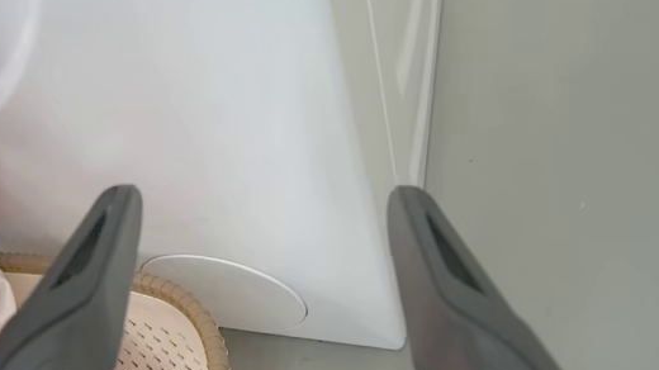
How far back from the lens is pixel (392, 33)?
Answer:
roughly 327 millimetres
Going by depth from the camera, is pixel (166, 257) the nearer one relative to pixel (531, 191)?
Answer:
yes
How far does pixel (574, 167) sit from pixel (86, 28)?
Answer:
roughly 422 millimetres
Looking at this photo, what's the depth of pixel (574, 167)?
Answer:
roughly 531 millimetres
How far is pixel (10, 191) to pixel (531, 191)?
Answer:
roughly 391 millimetres
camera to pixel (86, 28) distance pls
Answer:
roughly 230 millimetres
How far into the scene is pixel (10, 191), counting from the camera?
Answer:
roughly 356 millimetres
